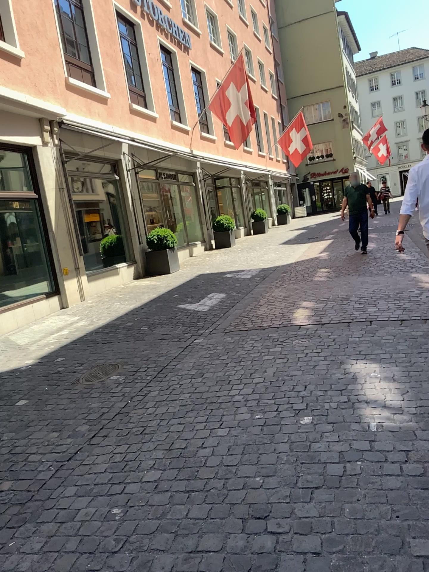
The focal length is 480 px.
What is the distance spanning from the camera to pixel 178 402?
345 cm

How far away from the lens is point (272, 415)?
2.96 meters

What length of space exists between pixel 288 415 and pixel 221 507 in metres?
0.92

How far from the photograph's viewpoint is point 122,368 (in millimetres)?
4465

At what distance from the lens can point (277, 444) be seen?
2.59 m

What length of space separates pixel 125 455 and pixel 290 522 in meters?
1.17

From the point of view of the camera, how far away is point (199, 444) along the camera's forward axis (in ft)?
9.01

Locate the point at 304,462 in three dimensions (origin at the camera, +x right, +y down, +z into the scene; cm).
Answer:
(44, 88, 237)

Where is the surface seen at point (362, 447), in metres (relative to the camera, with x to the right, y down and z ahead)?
(0.75, 0.83, 2.44)

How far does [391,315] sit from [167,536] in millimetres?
3614

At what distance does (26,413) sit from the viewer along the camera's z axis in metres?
3.70

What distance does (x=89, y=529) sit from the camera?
214 centimetres

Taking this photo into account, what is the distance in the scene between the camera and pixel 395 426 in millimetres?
2611

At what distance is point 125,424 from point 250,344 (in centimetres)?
174

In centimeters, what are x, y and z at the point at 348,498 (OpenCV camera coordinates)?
(57, 92, 205)

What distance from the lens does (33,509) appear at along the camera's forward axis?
240 centimetres
